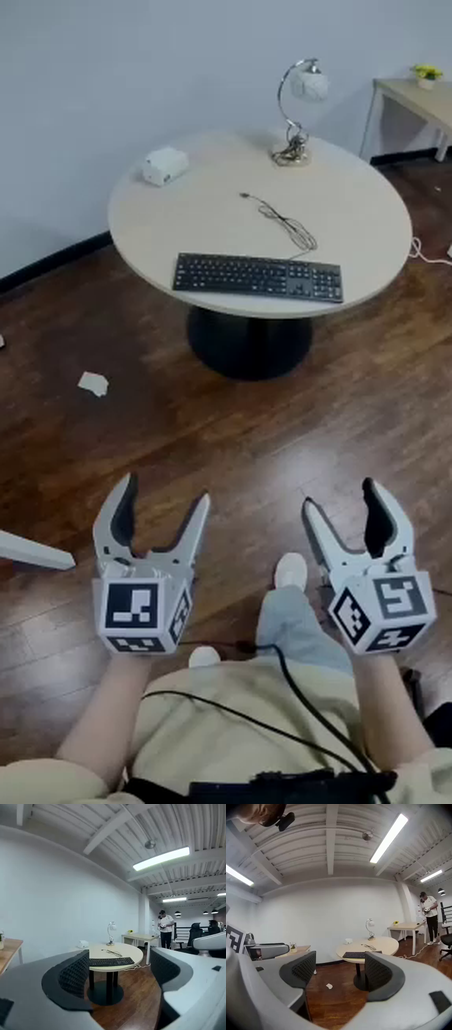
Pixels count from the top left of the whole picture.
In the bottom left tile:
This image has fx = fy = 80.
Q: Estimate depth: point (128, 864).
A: 2.19m
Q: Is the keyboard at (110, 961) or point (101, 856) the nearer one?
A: the keyboard at (110, 961)
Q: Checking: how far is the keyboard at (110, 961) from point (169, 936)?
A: 2.53m
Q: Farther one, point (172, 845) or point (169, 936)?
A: point (169, 936)
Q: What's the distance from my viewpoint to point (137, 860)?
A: 1.97m
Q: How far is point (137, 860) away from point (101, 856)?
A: 1.07m
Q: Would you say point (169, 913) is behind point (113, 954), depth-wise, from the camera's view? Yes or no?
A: yes
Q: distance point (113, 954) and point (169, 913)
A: 5.52m
